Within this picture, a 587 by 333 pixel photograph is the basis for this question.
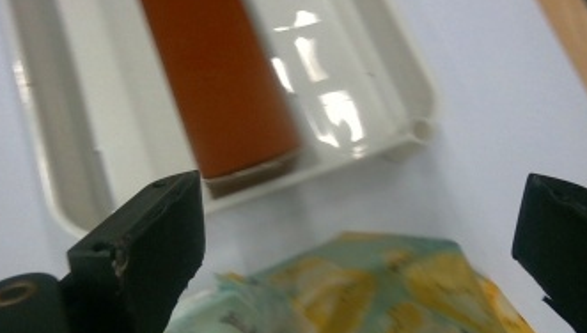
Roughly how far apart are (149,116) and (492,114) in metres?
0.227

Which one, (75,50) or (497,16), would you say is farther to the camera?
(497,16)

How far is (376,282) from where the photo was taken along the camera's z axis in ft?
0.587

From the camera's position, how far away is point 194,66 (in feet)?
0.596

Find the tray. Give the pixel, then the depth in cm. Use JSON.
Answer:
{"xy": [59, 160], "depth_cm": 19.3}

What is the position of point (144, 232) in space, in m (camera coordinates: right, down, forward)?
(-0.027, 0.012, 0.071)

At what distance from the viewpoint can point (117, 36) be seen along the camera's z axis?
24.4cm

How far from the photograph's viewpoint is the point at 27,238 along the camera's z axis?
0.672 feet

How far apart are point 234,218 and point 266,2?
14.8 centimetres

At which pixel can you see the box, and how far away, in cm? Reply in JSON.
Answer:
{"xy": [213, 69], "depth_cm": 18.2}

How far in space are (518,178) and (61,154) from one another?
0.901ft

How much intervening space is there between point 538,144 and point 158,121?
25.5 cm

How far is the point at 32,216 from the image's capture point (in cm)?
20.8

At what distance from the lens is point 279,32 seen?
25.9cm

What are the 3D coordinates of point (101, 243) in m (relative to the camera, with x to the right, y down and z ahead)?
(-0.032, 0.013, 0.066)

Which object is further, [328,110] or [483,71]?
[483,71]

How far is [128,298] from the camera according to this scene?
0.066 m

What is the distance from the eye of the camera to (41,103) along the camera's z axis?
196mm

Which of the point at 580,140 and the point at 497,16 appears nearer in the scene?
the point at 580,140
